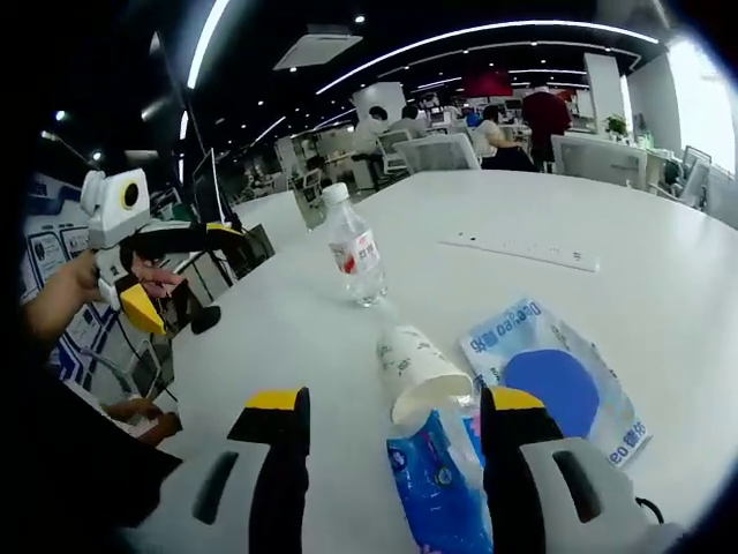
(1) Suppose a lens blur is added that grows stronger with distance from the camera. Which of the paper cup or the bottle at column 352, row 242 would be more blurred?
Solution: the bottle
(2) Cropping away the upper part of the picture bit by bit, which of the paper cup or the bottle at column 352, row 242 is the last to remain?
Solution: the paper cup
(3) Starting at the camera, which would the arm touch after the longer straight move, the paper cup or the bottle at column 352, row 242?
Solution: the bottle
